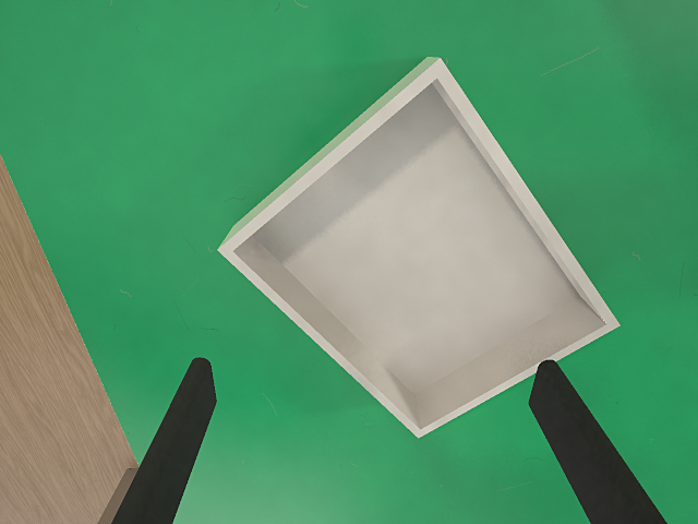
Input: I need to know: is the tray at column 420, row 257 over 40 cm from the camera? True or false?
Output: false
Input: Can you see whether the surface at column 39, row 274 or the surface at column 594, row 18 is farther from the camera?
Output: the surface at column 39, row 274
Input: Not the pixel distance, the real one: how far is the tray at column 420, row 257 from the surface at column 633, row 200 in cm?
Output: 10.9 cm
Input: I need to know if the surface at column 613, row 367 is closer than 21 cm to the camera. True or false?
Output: false
